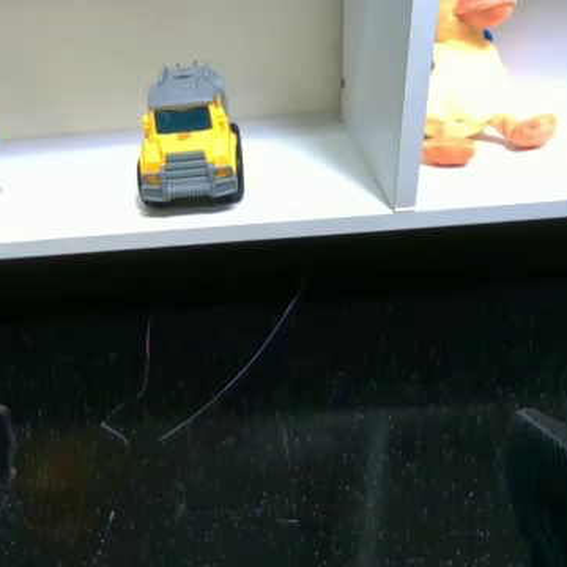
Does a 4.4 cm opening suffice to grasp the yellow truck across its width? Answer in JSON.
=> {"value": false}
what is distance of the yellow truck to the camera
Measure in centimetres. Answer in JSON.
=> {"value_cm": 30.3}
